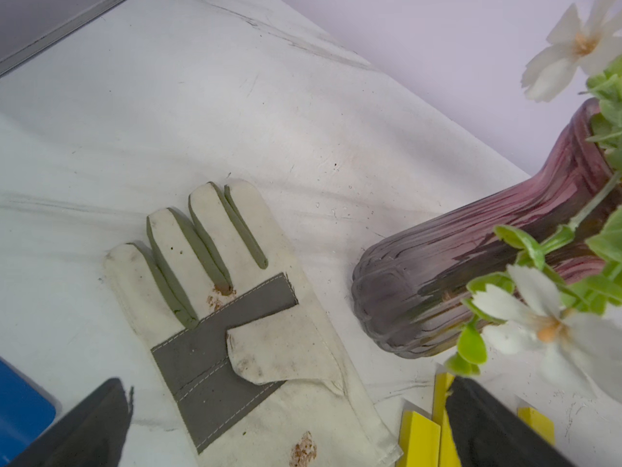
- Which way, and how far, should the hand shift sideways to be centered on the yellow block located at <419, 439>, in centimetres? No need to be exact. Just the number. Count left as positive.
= -10
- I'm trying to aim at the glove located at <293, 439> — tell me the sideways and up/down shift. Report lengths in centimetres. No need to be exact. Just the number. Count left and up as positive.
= [+0, -16]
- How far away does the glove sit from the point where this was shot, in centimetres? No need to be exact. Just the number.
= 25
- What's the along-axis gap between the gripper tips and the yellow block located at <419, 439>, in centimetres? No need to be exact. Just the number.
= 10
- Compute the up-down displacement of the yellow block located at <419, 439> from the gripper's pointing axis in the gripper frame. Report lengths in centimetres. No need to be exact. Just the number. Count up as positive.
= -19
